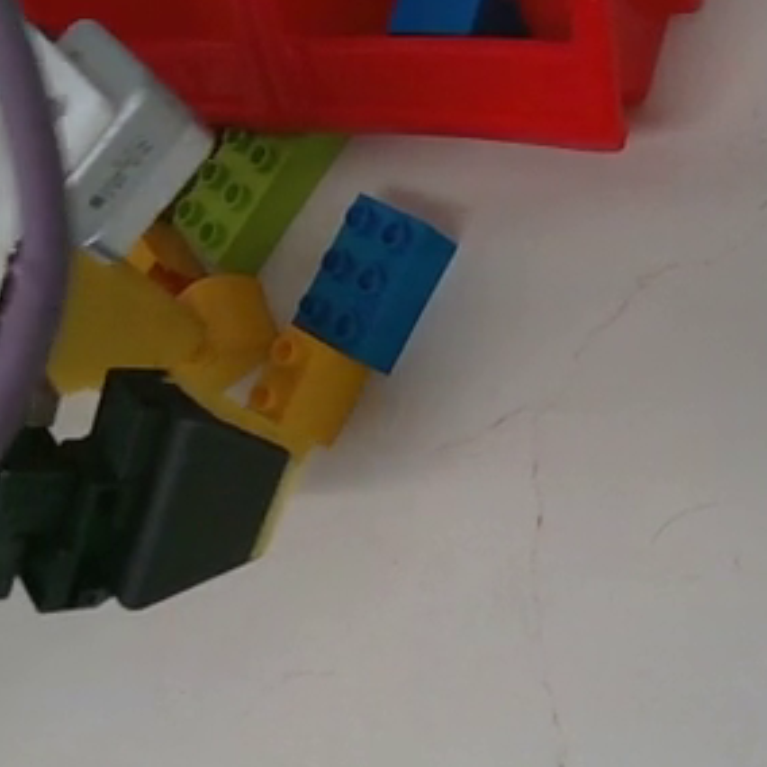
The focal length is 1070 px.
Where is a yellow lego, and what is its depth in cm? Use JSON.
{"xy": [309, 387], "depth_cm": 33.9}
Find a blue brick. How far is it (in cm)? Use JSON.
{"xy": [382, 271], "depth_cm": 33.2}
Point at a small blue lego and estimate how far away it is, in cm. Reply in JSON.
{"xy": [452, 4], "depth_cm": 31.5}
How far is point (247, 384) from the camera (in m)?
0.377
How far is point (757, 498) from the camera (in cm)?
28.3
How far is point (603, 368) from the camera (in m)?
0.311
